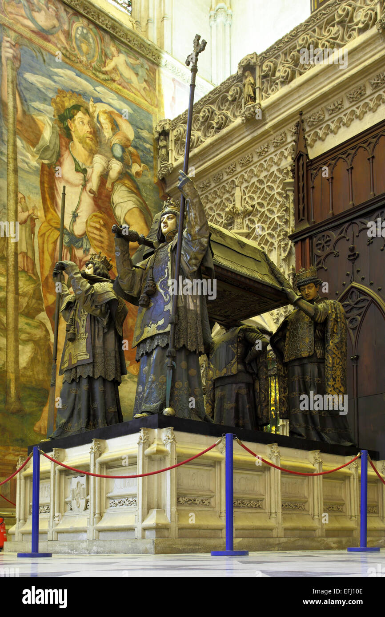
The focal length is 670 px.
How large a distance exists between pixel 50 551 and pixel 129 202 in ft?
28.7

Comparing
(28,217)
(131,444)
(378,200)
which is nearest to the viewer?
(131,444)

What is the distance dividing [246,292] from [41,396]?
4706mm

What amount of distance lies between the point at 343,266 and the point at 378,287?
0.76m

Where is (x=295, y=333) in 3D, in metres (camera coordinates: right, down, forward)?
(1.23, 0.30, 7.97)

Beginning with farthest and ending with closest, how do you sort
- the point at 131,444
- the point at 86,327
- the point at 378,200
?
the point at 378,200
the point at 86,327
the point at 131,444

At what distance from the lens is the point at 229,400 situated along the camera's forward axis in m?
7.87

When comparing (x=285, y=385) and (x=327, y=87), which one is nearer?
(x=285, y=385)

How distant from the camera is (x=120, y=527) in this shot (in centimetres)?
510

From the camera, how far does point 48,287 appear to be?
11508mm

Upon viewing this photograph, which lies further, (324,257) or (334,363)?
(324,257)

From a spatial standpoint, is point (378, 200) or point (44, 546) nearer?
point (44, 546)

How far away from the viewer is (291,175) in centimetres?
1135

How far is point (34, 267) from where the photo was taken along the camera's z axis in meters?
11.5

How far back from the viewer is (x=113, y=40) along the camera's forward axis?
46.4 feet

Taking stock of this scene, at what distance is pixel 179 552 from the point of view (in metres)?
4.82

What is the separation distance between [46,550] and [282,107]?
335 inches

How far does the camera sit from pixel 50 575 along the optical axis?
2.39 meters

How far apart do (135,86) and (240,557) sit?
12.0m

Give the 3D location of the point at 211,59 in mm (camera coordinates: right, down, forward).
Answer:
(459, -6051, 16281)

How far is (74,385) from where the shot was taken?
7.05 metres

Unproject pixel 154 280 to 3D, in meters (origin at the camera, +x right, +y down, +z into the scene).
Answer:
(-0.37, -0.28, 6.55)

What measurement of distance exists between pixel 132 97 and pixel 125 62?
0.81 meters
